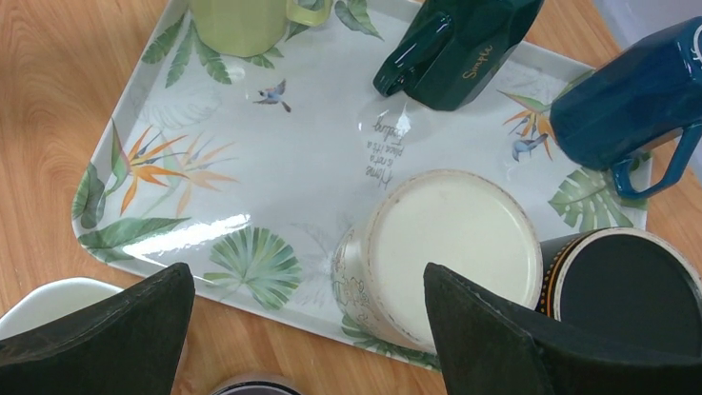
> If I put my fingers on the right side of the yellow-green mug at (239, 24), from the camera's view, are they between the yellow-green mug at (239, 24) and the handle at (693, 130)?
Yes
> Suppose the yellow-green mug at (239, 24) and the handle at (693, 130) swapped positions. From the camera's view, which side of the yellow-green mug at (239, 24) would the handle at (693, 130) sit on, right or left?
Left
